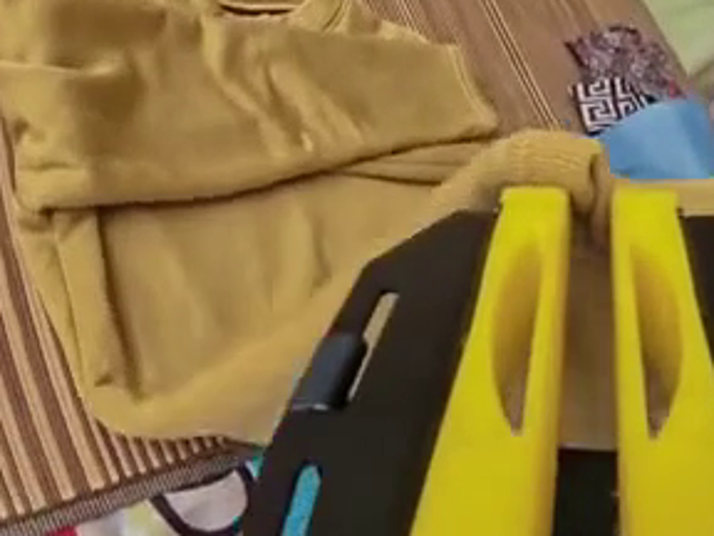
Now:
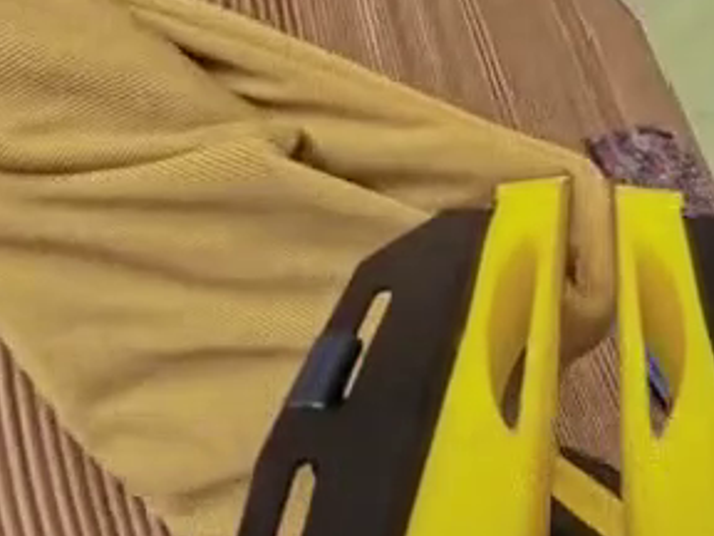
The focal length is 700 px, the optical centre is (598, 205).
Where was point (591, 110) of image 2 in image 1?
[566, 16]
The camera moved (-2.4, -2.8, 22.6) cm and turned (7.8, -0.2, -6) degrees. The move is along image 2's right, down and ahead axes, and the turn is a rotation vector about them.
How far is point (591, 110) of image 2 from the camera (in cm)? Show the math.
In image 1: (566, 16)
Lens distortion: small
Without the rotation = (566, 16) rotated by (-7.8, 0.2, 6) degrees = (584, 113)
Parallax in x = 584 − 591 = -7 px, too small to triangulate
Estimated depth ≈ 111.3 cm
